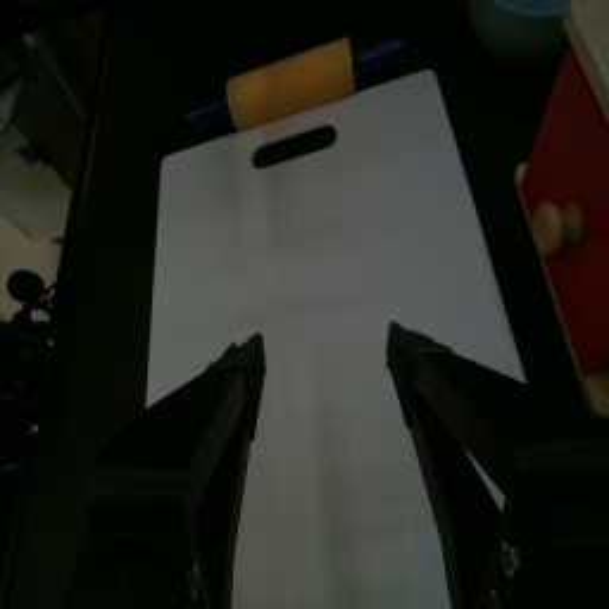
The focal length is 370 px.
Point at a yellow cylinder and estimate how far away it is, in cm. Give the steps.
Location: (319, 74)
Opposite edges: (230, 106), (351, 64)
Apparent size = sqrt((351 - 230)^2 + (106 - 64)^2) = 128 px
True size ≈ 10.8 cm
Distance = focal length * true size / apparent size = 370 * 10.8 / 128 = 31.2 cm
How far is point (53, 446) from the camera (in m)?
0.291
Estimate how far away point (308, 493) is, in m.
0.237
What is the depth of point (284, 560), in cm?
22.7
